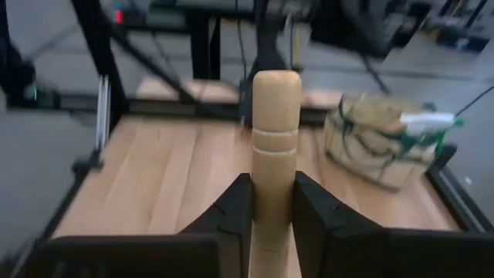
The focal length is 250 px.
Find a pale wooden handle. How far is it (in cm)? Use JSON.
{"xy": [276, 83], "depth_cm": 8.2}
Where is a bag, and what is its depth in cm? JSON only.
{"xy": [390, 157], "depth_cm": 45.6}
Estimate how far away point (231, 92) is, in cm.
73.5
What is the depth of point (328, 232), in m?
0.062
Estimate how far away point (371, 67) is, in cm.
291.4
